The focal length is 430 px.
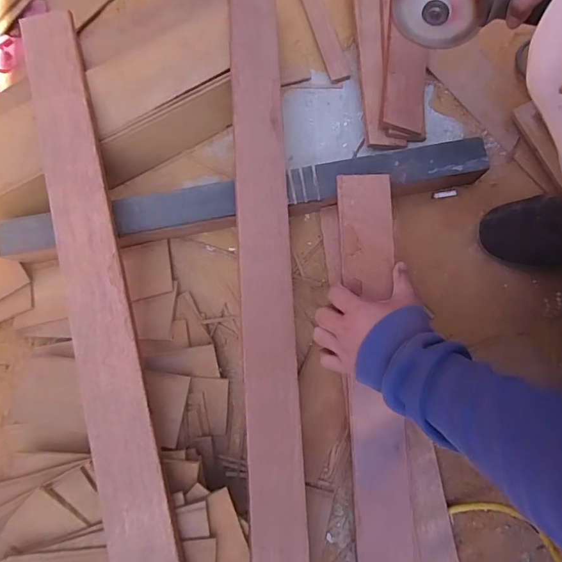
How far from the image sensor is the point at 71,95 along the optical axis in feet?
1.791

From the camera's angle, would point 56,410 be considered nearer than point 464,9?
No

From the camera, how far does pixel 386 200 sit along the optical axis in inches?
19.64

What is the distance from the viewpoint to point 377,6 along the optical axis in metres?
0.591

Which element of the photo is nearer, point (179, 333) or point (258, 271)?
point (258, 271)

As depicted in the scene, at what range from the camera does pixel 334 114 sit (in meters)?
0.629

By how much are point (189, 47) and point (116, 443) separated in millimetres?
480

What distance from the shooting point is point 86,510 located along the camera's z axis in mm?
496

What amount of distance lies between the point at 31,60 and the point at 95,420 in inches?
17.66

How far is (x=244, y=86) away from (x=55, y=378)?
0.435m

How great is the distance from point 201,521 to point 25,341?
353 mm

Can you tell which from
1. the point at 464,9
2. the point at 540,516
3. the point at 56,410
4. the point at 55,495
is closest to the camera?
the point at 540,516

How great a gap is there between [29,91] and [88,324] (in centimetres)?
31.5

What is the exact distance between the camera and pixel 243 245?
517mm

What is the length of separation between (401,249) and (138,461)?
0.410m

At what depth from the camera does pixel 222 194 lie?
557 mm

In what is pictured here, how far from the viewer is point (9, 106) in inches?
22.49

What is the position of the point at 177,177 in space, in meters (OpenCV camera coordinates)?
(-0.143, -0.150, 0.618)

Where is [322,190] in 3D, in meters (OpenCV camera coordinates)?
(0.057, -0.120, 0.547)

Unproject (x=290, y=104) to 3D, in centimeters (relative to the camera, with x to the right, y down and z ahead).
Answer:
(1.8, -27.3, 64.0)

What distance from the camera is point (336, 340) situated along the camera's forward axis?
1.538 feet

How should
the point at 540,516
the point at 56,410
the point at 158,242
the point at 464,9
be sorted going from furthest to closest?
the point at 158,242, the point at 56,410, the point at 464,9, the point at 540,516

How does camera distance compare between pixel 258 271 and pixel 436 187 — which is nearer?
pixel 258 271
